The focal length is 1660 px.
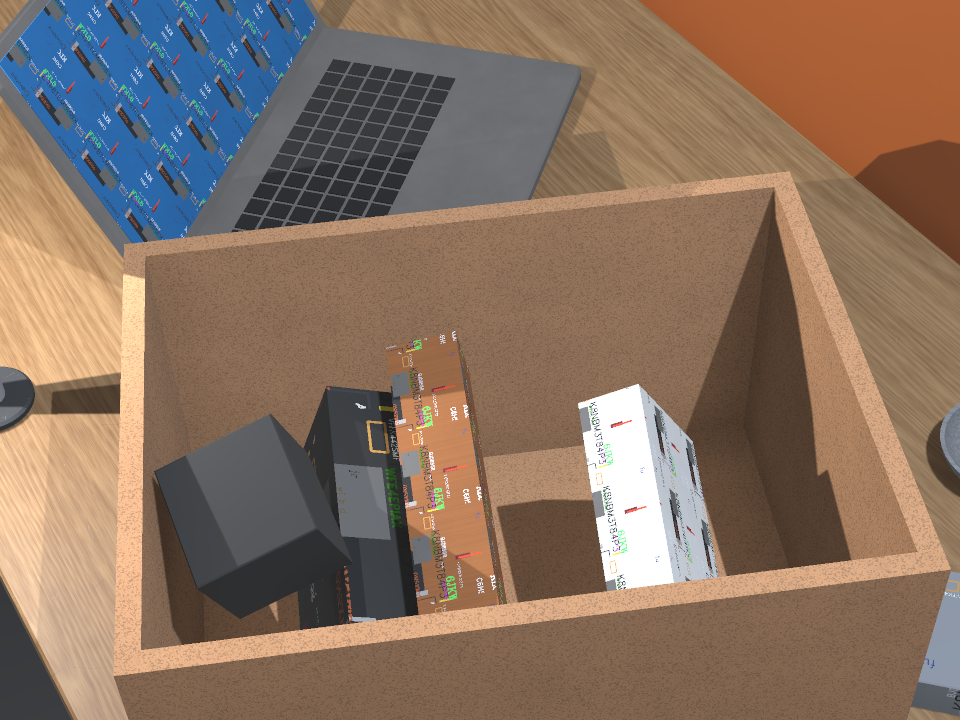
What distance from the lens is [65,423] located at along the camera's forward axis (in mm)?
1176

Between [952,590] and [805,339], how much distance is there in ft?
0.633

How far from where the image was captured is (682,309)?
3.476 ft

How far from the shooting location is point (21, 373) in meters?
1.200

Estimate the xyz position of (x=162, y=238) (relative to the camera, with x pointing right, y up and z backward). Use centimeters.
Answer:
(-24.0, 9.2, -125.6)

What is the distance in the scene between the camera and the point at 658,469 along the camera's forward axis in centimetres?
92.2

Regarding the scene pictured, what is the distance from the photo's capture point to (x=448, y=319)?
40.87 inches

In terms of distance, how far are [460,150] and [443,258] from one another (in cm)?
37.0

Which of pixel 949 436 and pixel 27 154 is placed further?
pixel 27 154

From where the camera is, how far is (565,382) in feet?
3.591

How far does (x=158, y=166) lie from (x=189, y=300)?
0.968 feet

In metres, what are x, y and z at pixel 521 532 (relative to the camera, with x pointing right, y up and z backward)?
(0.027, -0.114, -1.093)

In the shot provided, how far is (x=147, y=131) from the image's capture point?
125.6cm

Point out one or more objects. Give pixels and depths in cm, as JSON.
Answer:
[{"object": "box", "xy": [443, 477], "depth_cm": 92.4}]

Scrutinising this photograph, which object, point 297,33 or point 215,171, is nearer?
point 215,171

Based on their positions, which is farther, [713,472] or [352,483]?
[713,472]

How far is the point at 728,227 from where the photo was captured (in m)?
1.013

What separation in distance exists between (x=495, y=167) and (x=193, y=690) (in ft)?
2.132
